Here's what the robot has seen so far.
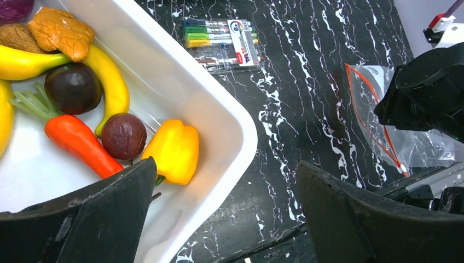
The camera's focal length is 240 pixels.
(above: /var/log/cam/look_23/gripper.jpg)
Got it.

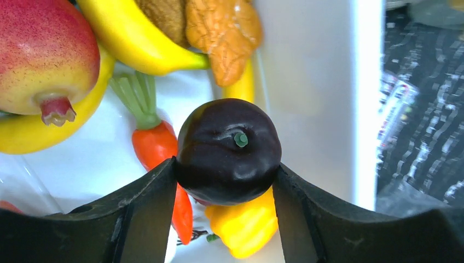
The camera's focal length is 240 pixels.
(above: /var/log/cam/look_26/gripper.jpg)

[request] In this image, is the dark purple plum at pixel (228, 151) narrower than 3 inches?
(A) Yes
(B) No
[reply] A
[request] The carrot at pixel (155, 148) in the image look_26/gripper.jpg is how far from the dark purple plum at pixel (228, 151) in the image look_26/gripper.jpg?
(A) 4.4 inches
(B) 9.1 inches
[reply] A
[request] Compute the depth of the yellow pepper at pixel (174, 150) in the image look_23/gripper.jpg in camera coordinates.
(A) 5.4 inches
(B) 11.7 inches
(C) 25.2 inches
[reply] B
